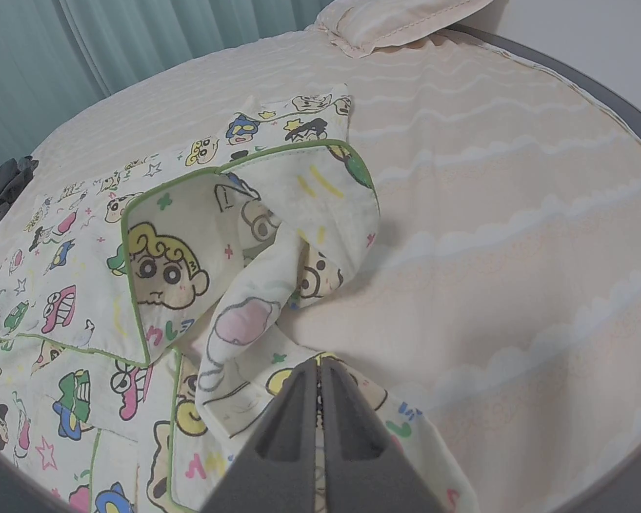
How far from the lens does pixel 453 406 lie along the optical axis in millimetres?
102

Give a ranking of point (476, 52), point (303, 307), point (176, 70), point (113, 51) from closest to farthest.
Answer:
point (303, 307) < point (476, 52) < point (176, 70) < point (113, 51)

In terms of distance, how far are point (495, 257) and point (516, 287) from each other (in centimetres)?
2.3

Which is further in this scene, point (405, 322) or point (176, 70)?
point (176, 70)

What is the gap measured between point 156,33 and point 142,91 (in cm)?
65.8

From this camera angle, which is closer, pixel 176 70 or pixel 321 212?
pixel 321 212

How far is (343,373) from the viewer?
83 mm

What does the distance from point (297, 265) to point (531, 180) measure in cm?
19.6

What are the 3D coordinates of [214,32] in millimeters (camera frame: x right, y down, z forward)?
(-556, -1169, 965)

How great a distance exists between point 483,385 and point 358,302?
77 millimetres

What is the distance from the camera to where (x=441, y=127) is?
22.0 centimetres

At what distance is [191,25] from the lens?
90.2 cm

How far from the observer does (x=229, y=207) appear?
12.0 centimetres

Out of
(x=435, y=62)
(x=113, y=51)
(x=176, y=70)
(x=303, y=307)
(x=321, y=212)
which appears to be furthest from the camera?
(x=113, y=51)

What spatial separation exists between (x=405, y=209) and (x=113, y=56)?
70.77 inches

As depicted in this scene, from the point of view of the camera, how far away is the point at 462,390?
10.4 cm

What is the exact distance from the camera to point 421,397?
4.20 inches

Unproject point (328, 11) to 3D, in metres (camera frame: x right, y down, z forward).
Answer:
(0.034, -0.849, 0.647)

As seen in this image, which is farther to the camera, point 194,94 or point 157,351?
point 194,94

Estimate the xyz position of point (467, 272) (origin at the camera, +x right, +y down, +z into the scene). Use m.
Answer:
(0.086, 0.011, 0.137)

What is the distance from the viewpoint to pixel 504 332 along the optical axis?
4.50 inches

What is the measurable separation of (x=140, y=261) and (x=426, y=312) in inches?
5.73

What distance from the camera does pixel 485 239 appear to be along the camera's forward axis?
146mm
